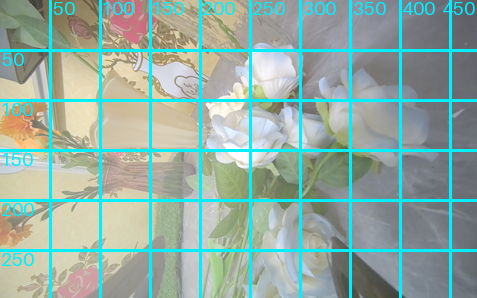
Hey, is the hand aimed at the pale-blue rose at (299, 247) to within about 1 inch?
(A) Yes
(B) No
B

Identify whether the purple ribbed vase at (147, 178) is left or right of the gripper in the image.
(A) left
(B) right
A

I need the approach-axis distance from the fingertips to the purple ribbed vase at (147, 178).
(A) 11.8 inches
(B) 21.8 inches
A

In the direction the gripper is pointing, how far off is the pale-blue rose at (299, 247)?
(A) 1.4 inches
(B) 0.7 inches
A

